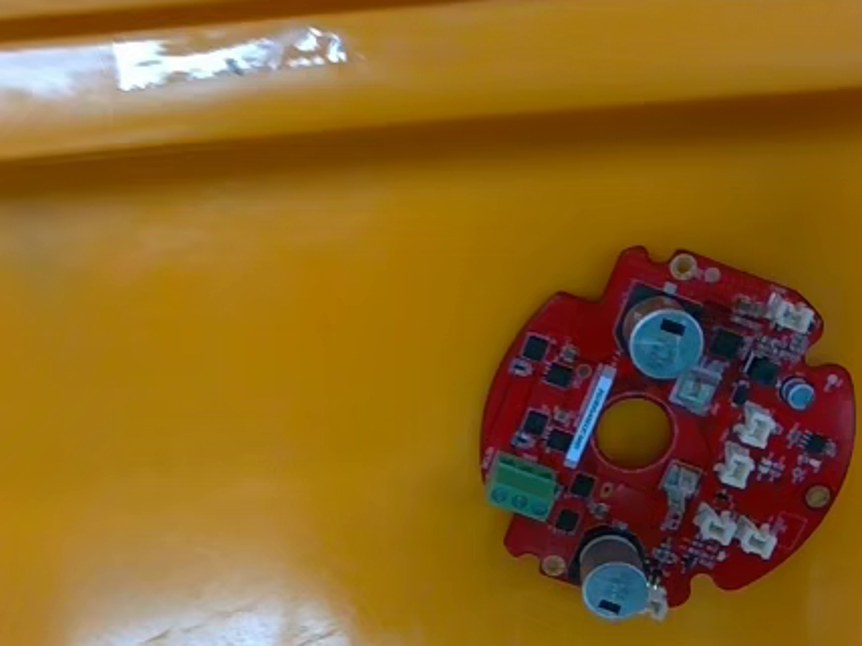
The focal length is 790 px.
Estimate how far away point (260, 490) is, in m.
0.203
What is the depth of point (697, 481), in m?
0.199
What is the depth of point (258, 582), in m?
0.212
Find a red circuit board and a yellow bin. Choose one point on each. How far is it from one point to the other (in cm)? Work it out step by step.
Red circuit board: at (554, 367), depth ≈ 19.3 cm
Yellow bin: at (282, 133), depth ≈ 11.3 cm
Difference in the image plane ≈ 5.8 cm
Depth difference = 19.3 - 11.3 = 8.0 cm
Distance = √(difference in the image plane² + depth difference²) = √(5.8² + 8.0²) = 9.9 cm
